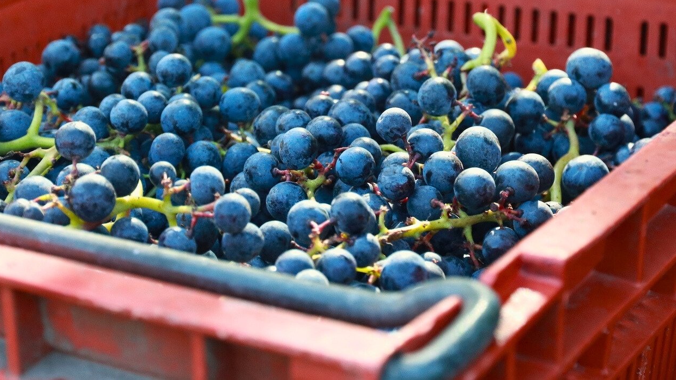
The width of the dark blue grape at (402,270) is 0.6 inches.
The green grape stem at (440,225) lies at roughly 19.2 inches from the camera.
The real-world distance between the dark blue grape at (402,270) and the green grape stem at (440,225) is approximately 1.5 inches.
